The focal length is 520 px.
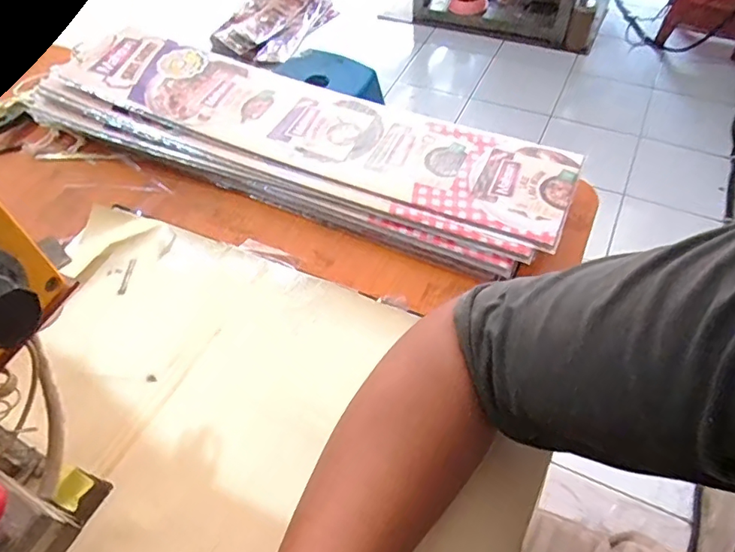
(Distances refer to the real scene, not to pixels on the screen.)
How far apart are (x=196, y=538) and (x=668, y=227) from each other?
1684 millimetres

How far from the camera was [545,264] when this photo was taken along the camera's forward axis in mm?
435

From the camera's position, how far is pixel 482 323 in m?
0.308

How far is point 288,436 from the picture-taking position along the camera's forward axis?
38.8 cm

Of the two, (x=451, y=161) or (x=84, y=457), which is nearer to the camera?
(x=84, y=457)

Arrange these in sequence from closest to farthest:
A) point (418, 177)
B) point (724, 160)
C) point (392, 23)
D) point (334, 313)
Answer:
point (334, 313) < point (418, 177) < point (724, 160) < point (392, 23)

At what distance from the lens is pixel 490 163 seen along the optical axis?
503mm

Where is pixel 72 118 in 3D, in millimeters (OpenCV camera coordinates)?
(-320, -171, 569)

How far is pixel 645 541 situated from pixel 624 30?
2.156 metres

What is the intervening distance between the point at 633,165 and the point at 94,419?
5.439 feet

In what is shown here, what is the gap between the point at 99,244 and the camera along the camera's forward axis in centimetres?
50.8

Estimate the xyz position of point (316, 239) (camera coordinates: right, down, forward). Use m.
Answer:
(-0.048, -0.035, 0.498)

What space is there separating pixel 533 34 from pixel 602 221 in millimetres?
950

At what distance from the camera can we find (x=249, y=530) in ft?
1.149

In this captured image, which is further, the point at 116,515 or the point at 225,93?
the point at 225,93

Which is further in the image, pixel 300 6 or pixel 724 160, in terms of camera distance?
pixel 300 6

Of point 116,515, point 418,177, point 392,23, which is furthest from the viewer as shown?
point 392,23

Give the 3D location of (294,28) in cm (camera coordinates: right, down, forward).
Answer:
(-30.9, -105.3, 223.8)

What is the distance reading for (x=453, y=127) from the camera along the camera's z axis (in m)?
0.535

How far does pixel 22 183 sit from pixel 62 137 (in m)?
0.073

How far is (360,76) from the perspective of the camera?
1243 mm

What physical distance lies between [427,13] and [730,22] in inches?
47.21

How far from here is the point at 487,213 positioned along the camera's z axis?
1.515ft
